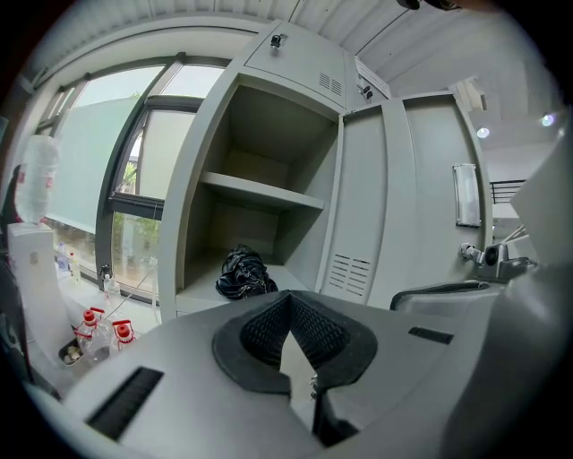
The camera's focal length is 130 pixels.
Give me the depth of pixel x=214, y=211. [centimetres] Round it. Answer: 52 centimetres
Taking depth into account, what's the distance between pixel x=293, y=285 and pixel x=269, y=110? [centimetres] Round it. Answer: 45 centimetres
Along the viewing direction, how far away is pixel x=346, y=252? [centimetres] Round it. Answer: 23 centimetres
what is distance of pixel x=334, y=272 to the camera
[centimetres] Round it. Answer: 24 centimetres
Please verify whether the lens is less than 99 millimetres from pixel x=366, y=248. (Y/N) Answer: N
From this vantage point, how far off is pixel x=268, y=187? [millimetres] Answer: 264 millimetres
